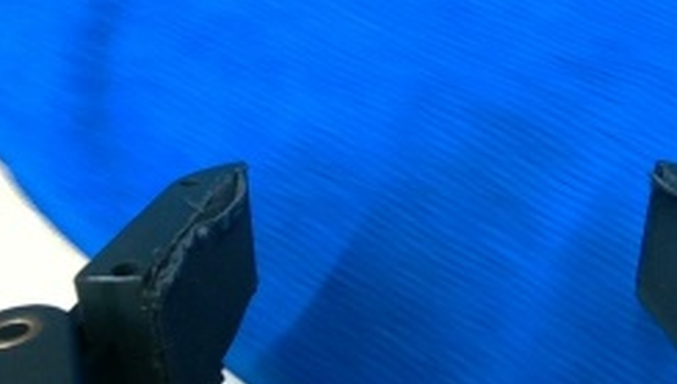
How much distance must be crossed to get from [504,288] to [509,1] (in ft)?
0.223

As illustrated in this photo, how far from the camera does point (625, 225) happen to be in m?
0.111

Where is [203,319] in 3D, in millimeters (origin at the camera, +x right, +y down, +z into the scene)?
(-18, 18, 85)

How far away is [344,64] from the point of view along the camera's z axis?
0.140 metres

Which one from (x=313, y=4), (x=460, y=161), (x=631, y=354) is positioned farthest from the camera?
(x=313, y=4)

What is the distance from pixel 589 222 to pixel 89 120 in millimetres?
115

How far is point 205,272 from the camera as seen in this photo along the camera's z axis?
3.40 inches

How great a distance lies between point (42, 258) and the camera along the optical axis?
0.136m

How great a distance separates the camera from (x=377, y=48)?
140mm

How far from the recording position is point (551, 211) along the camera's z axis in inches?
4.55

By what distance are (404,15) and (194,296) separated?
0.289ft

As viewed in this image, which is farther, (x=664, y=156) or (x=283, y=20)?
(x=283, y=20)

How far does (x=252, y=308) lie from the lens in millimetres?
119

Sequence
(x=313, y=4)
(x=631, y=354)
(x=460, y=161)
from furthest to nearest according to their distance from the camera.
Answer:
(x=313, y=4)
(x=460, y=161)
(x=631, y=354)

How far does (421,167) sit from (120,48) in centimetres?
8.2

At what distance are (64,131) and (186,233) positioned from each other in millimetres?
80

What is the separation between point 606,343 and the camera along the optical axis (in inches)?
4.06

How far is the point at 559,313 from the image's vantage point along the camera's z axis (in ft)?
0.353

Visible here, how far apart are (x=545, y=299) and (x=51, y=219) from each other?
10.7 centimetres

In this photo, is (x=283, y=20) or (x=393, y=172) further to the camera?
(x=283, y=20)

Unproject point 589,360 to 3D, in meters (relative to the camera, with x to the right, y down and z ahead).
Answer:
(0.046, 0.031, 0.103)

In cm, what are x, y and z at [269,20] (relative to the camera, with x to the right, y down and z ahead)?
(-1.6, -4.1, 14.9)
